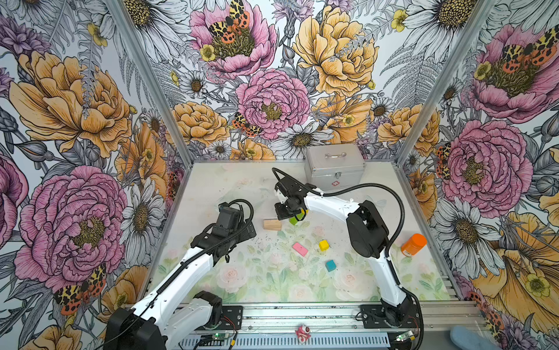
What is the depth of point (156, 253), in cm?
95.4
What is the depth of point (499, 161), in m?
0.701
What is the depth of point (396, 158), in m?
1.270
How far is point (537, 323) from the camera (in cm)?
59.7
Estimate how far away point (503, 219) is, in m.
0.687
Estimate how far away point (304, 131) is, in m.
1.125
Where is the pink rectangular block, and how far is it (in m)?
(302, 251), 0.905 m
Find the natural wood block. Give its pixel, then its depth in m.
(267, 224), 0.949 m
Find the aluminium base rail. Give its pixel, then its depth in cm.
(474, 313), 78.0 cm
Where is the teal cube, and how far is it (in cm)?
(330, 265), 87.6 cm
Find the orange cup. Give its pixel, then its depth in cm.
(413, 245), 83.1 cm
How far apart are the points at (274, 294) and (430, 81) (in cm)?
106.9
